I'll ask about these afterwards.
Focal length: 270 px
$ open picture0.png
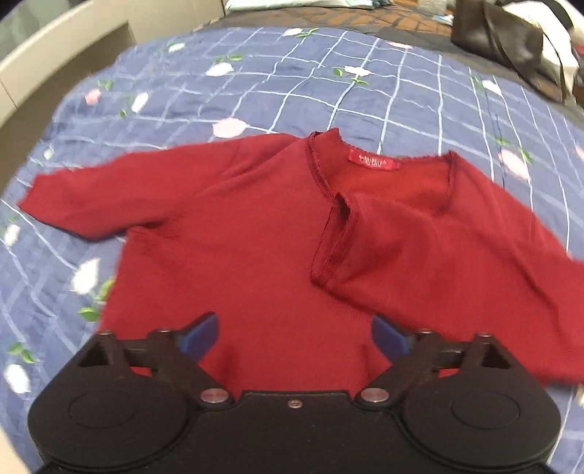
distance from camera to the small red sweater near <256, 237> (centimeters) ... 23.2
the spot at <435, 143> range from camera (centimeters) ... 27.5
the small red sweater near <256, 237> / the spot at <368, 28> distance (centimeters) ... 78.6
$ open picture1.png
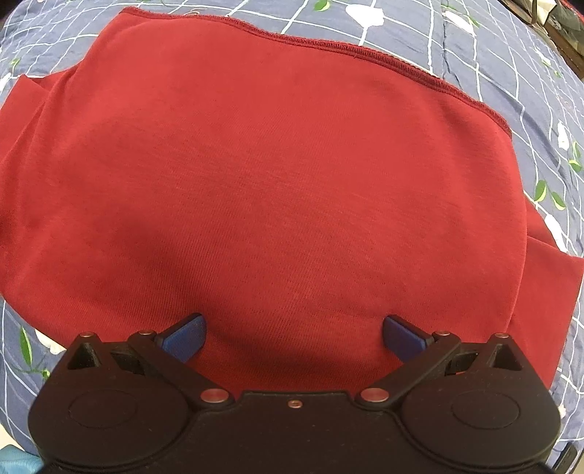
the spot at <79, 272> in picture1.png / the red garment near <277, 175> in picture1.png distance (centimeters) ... 13.2
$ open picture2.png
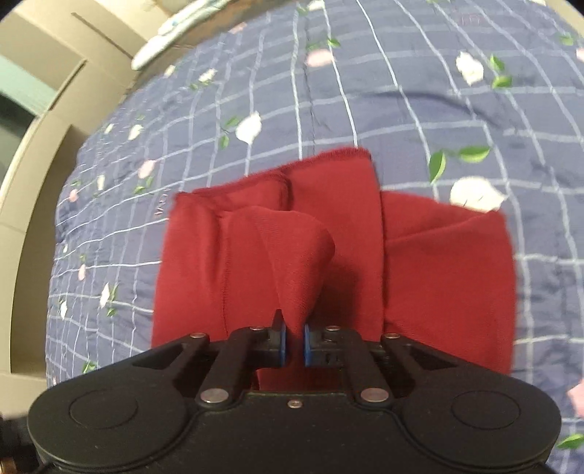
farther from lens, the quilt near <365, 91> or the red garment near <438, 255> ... quilt
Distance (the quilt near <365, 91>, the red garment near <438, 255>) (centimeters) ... 21.8
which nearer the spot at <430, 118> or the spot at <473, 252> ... spot at <473, 252>
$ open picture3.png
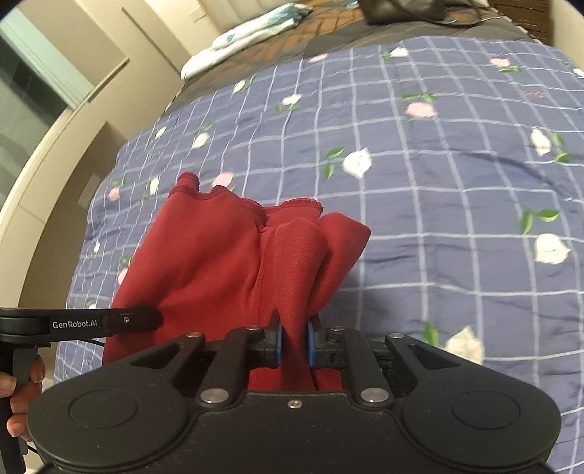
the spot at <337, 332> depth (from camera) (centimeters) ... 10.2
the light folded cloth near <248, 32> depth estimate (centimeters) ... 94.7
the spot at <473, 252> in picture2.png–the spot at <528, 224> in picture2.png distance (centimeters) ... 7.4
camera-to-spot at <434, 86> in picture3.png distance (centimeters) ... 37.4
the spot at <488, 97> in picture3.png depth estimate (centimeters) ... 31.7
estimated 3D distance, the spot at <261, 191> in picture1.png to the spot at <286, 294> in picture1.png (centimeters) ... 5.6
